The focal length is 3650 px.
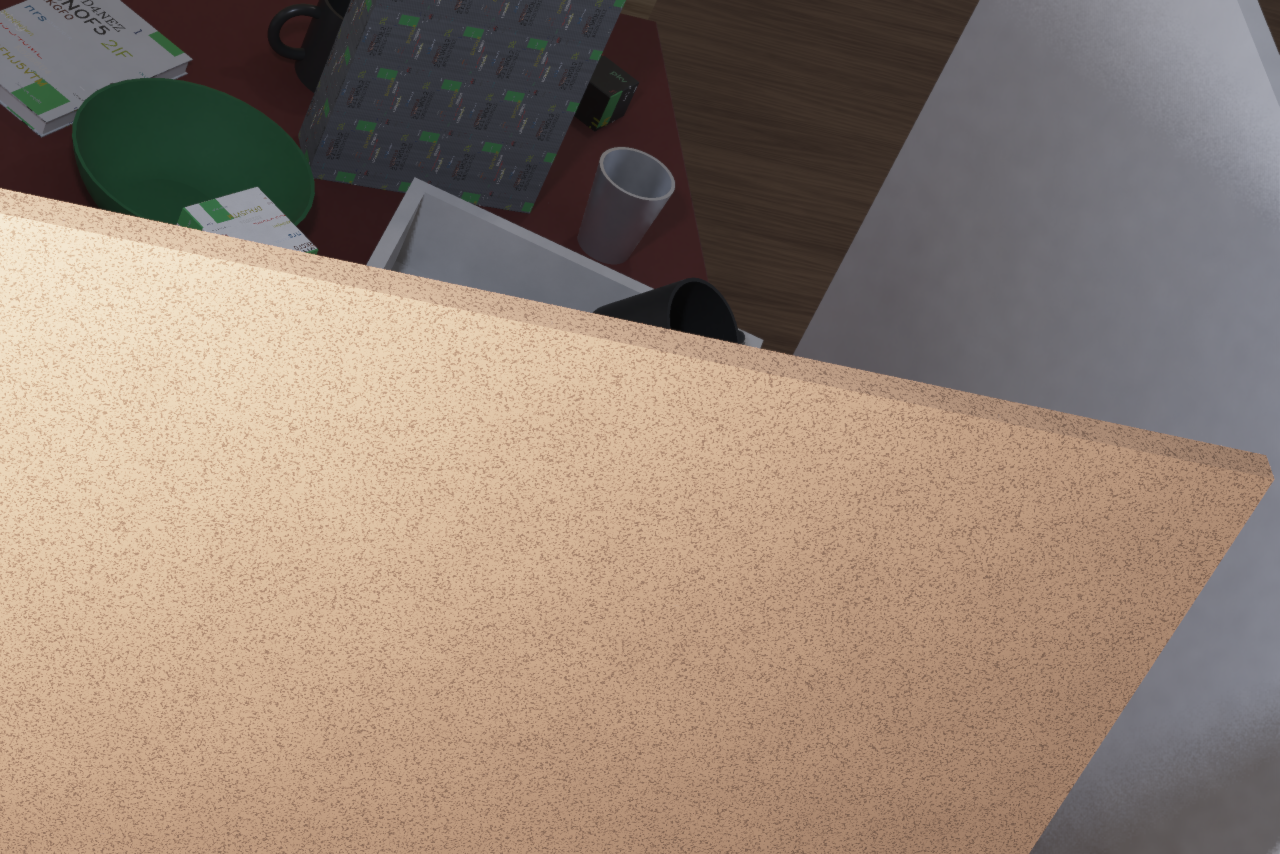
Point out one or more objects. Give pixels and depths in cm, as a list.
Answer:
- bowl [183,150]: 286.0 cm

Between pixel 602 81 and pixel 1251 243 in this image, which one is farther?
pixel 602 81

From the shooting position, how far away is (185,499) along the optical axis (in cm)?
199.8

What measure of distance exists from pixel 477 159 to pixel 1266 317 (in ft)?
2.150

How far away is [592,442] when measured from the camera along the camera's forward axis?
78.92 inches

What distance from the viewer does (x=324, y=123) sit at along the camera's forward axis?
2.892m

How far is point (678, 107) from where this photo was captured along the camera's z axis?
184.73 inches

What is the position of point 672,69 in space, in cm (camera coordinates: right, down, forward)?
(4.2, -46.5, 475.2)

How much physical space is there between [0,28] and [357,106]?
29.0 cm

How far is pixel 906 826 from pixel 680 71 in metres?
2.598

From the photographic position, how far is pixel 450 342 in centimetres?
194.3

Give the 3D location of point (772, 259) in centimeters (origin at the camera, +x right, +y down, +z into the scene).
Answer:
(16.4, -20.7, 452.1)

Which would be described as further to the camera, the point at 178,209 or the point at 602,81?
the point at 602,81

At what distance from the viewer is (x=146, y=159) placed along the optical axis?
2.845m

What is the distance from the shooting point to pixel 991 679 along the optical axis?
2175 millimetres

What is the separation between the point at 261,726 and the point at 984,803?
1.490 ft

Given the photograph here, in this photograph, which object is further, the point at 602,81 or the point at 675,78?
the point at 675,78

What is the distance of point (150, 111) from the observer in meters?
2.846
